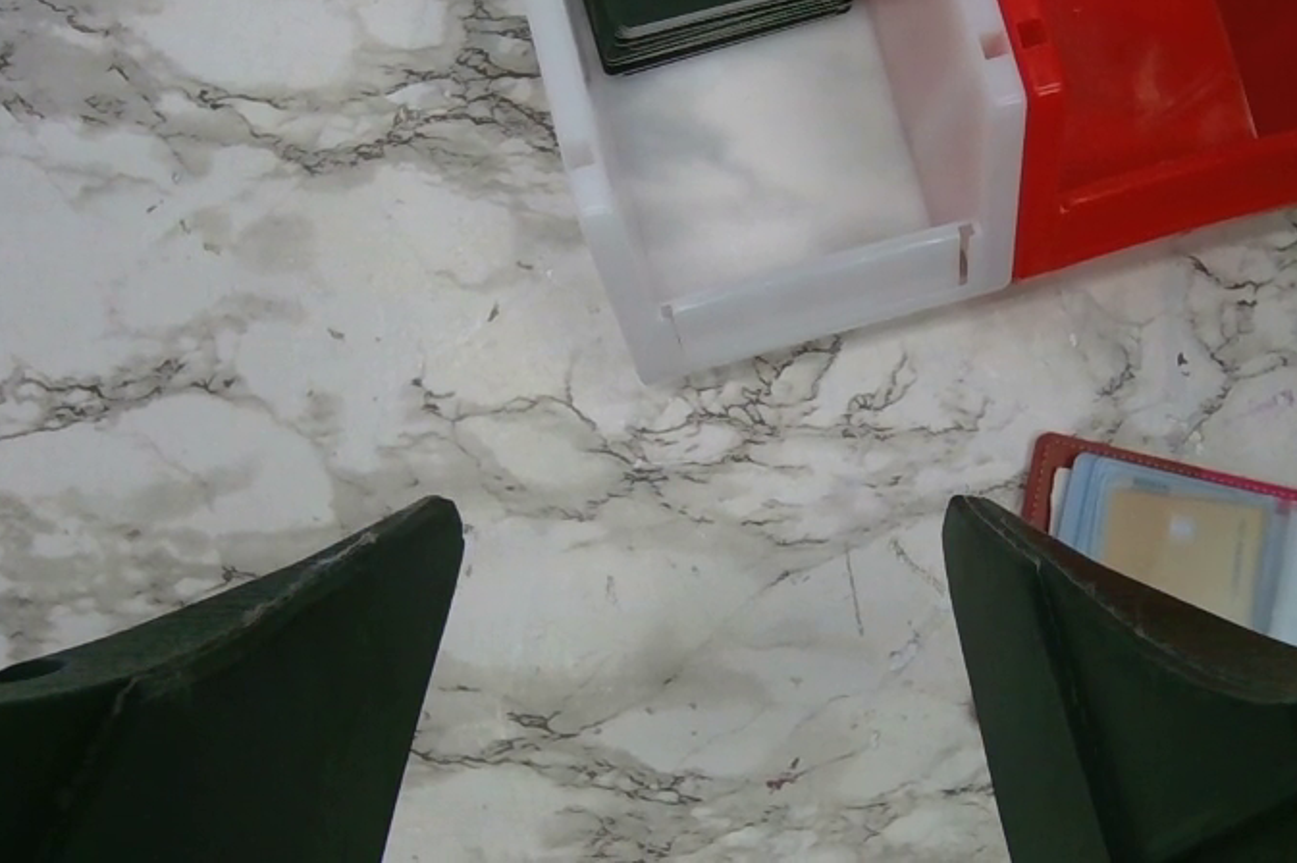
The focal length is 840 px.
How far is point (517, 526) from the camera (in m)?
0.287
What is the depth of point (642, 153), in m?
0.291
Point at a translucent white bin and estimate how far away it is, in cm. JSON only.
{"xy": [791, 164], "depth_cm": 29.1}
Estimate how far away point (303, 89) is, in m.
0.294
